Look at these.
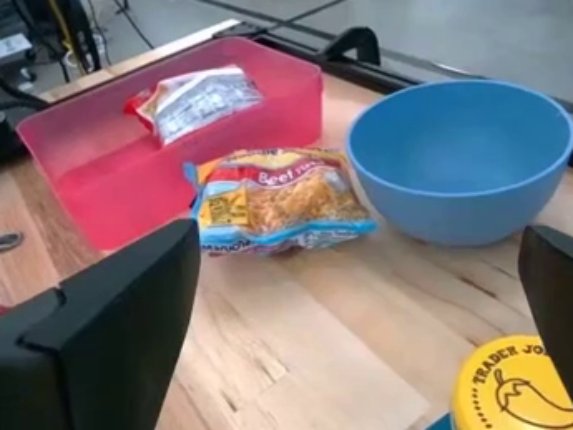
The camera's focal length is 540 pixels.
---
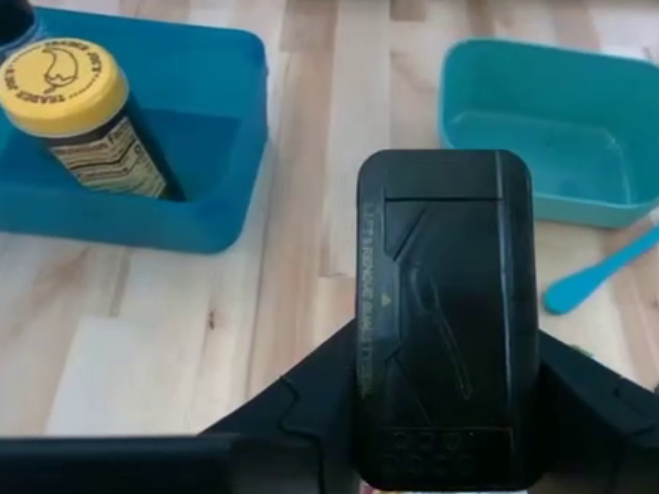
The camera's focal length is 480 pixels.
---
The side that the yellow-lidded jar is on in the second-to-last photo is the right.
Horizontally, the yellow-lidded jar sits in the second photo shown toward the left.
